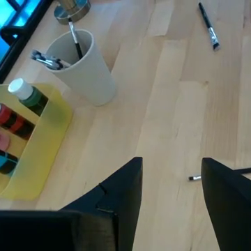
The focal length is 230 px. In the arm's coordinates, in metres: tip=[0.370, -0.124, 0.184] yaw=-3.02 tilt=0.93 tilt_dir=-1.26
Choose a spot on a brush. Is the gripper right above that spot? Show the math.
Brush: at (249, 169)
Going straight down, the gripper lands at: (199, 226)
Offset right in the picture ≈ 0.068 m
Offset up in the picture ≈ 0.062 m
Picture right, in the arm's axes = (cos(yaw), sin(yaw)) = (cos(-3.02), sin(-3.02)) = (-0.993, -0.121)
Picture up, in the arm's axes = (-sin(yaw), cos(yaw)) = (0.121, -0.993)
Move = offset right × picture right + offset up × picture up = 0.068 × (-0.993, -0.121) + 0.062 × (0.121, -0.993) = (-0.060, -0.070) m
Goal = tip + move = (0.370, -0.124) + (-0.060, -0.070) = (0.310, -0.194) m
Distance to move = √((-0.060)² + (-0.070)²) = 0.092 m
Lined up (within 0.02 m)? 0.092 ≥ 0.02, so no
